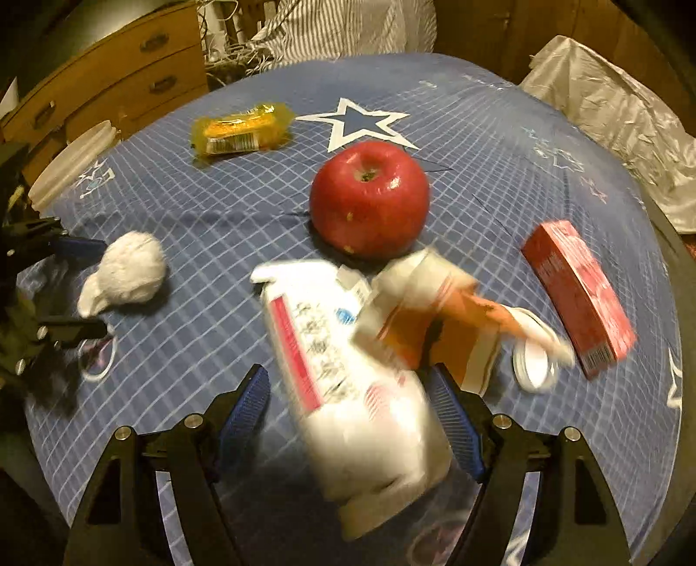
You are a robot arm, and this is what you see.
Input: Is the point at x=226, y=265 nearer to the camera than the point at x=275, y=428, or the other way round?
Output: That's the point at x=275, y=428.
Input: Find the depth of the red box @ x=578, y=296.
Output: Depth: 14.9 cm.
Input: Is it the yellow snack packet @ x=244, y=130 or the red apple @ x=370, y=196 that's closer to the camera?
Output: The nearer one is the red apple.
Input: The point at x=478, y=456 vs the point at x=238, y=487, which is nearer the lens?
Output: Going with the point at x=478, y=456.
